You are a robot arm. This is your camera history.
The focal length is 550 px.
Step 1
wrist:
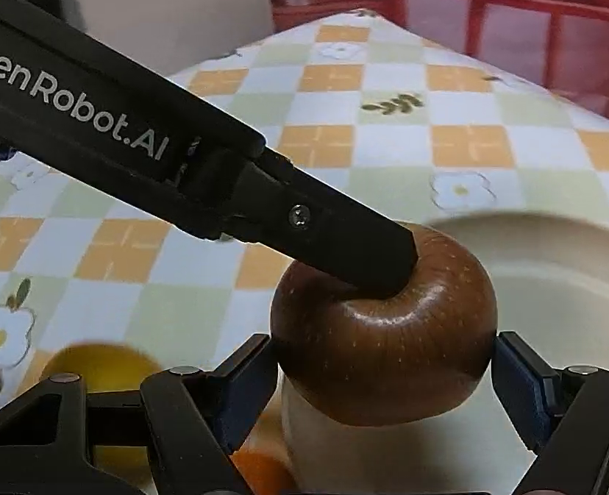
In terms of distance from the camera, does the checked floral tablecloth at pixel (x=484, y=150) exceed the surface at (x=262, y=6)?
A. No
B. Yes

A

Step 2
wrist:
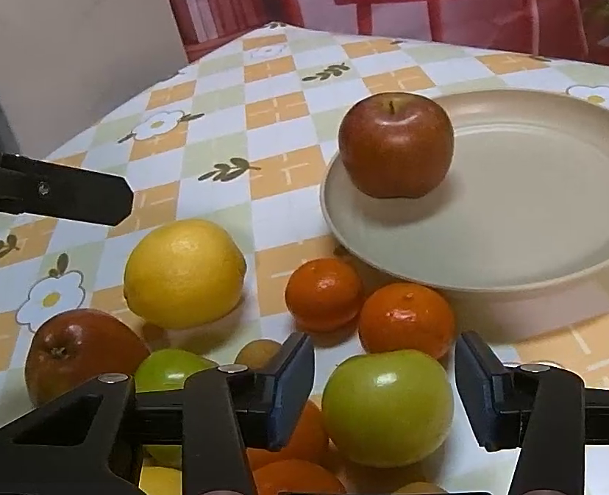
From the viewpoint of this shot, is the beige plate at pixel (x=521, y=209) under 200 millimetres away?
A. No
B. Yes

A

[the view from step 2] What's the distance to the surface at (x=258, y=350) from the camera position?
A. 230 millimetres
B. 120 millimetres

A

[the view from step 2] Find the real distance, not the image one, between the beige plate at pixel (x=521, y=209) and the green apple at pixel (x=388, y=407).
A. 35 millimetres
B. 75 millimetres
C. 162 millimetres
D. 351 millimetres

C

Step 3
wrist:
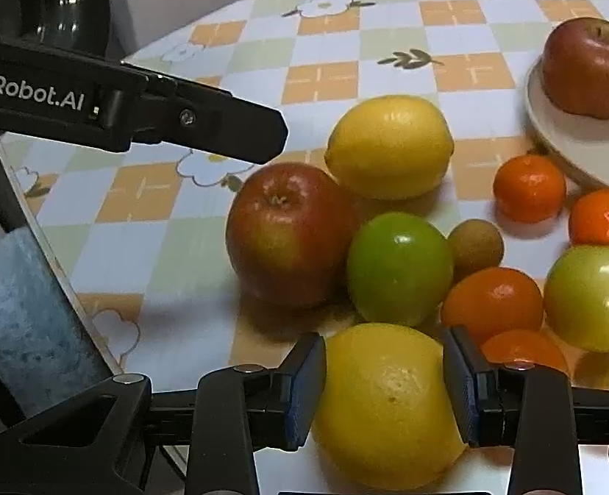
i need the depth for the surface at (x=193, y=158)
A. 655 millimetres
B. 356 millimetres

B

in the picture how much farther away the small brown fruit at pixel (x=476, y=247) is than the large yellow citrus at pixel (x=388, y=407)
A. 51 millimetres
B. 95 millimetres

B

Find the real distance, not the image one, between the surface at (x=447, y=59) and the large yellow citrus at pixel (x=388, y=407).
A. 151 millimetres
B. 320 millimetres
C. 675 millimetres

B

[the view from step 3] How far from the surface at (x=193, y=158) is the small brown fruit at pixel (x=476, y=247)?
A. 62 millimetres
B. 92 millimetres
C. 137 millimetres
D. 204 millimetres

D

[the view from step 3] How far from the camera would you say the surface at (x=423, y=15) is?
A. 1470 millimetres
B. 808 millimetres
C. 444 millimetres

C

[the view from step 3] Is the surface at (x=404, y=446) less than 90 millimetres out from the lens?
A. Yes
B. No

B

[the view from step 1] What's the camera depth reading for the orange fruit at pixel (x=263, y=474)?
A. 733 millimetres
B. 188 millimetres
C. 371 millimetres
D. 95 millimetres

B

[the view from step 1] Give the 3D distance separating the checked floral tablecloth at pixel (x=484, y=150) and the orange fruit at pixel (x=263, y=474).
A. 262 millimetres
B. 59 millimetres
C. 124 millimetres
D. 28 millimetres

A

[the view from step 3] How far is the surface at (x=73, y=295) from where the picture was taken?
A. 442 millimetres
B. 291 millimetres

B

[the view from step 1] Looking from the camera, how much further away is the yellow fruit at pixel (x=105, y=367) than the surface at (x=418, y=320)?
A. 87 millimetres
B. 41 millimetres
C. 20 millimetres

A

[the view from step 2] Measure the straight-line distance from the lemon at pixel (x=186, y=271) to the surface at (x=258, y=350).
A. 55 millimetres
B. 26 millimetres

A

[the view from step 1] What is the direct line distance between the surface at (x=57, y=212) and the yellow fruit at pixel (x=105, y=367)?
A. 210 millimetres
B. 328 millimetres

A

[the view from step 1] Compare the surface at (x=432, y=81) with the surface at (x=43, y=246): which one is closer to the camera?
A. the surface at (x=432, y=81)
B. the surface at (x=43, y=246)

B

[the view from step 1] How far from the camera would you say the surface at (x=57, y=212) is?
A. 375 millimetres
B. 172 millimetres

A

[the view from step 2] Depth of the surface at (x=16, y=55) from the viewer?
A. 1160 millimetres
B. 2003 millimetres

A

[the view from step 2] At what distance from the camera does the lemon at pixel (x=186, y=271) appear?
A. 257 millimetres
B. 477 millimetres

A

